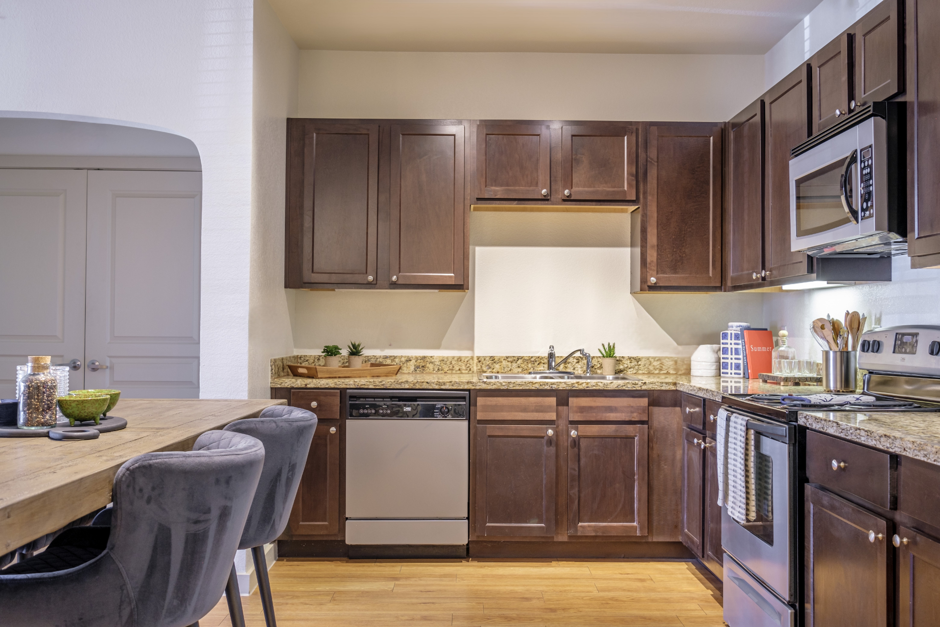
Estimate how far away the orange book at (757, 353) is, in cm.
321.3
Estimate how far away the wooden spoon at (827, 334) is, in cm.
254.7
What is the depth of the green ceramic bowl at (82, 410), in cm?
153.9
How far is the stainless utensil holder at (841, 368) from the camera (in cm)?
245.9
